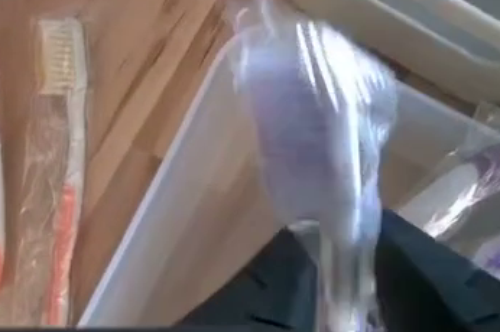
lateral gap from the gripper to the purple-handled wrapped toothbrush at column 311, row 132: left by 0.9cm
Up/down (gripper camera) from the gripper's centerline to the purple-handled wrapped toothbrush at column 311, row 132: up
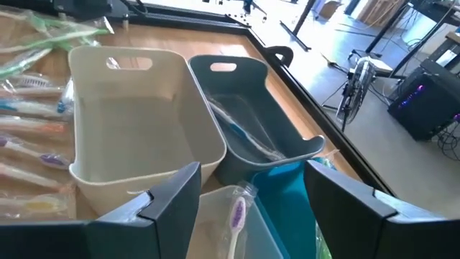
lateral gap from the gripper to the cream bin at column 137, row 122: left by 14.5cm
